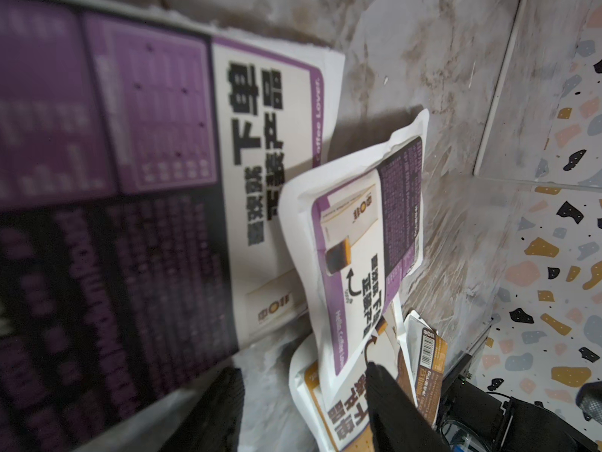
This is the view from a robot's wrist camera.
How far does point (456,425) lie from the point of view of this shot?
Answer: about 14.3 inches
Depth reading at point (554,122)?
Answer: about 21.1 inches
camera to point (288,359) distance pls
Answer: about 4.6 inches
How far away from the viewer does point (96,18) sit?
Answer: about 1.8 inches
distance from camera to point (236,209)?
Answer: about 2.7 inches
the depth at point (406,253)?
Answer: about 5.6 inches
